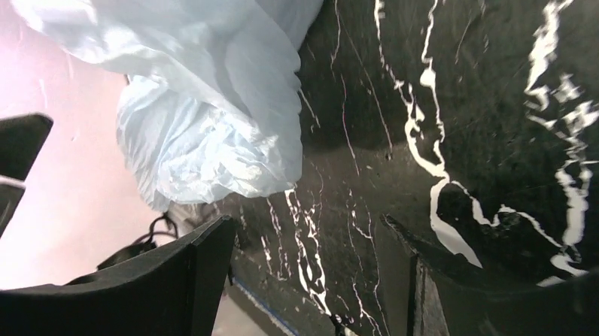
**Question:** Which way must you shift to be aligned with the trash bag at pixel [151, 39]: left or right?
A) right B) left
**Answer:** B)

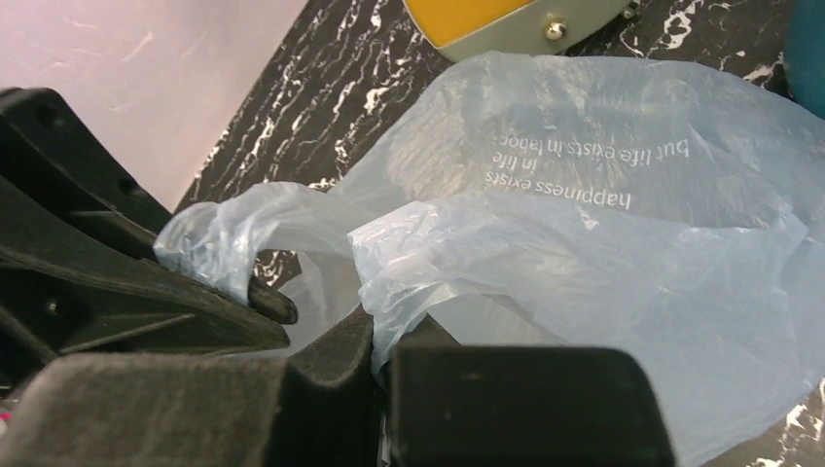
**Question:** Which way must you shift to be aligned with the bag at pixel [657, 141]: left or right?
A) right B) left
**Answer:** A)

